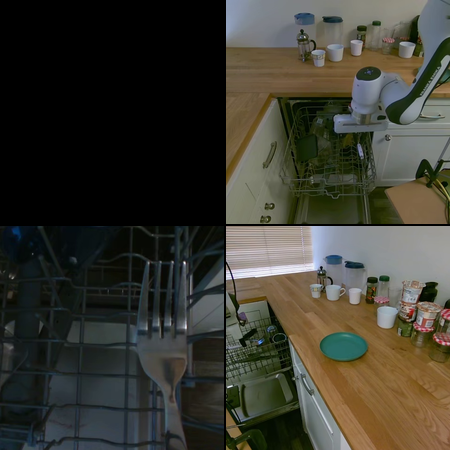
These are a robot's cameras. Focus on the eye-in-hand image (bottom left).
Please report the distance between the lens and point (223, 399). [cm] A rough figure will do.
99 cm
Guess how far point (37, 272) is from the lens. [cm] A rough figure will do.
32 cm
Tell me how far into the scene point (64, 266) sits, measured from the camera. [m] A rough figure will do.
0.29 m
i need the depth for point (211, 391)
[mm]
990 mm
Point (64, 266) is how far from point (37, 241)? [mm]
52 mm
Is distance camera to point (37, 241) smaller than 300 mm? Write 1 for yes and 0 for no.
1
